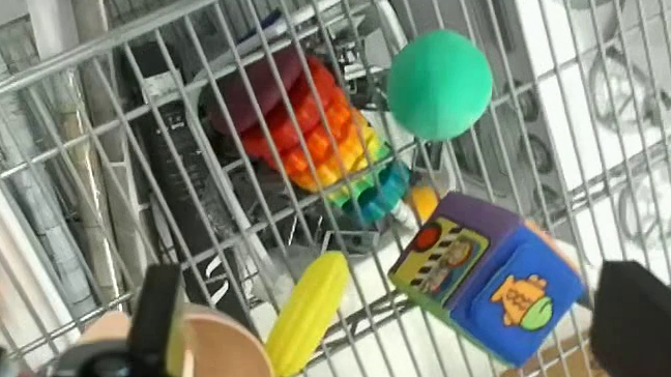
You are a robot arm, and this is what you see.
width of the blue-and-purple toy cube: 8.0 centimeters
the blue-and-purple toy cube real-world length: 11.3 centimeters
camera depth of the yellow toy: 49.5 centimeters
